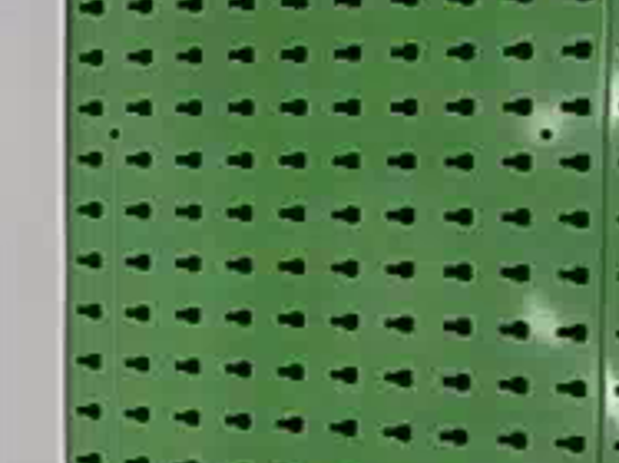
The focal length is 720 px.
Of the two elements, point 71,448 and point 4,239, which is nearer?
point 4,239

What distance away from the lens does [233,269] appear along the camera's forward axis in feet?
2.203

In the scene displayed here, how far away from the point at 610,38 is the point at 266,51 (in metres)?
0.287

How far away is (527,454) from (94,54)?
1.783 ft

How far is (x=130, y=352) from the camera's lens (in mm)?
682

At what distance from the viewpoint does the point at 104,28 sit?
0.661m

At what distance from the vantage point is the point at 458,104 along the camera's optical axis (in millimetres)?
654

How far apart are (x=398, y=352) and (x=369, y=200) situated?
0.139 metres

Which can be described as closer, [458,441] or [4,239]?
[4,239]

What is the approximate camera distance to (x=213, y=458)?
2.234 ft

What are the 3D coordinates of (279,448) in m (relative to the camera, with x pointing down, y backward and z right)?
(0.199, -0.675, -0.029)

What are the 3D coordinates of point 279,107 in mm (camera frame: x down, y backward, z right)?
(-115, -656, -28)

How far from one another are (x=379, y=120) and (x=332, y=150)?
0.162 feet

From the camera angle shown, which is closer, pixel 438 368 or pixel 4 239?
pixel 4 239

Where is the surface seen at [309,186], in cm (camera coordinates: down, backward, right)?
(-4.2, -65.8, -0.1)

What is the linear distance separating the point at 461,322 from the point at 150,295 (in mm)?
287

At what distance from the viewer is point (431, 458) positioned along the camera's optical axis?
66.5cm

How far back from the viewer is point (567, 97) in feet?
2.014

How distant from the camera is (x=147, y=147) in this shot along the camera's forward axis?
26.17 inches

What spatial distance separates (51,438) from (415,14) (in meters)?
0.506

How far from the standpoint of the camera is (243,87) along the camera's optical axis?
65.7 cm
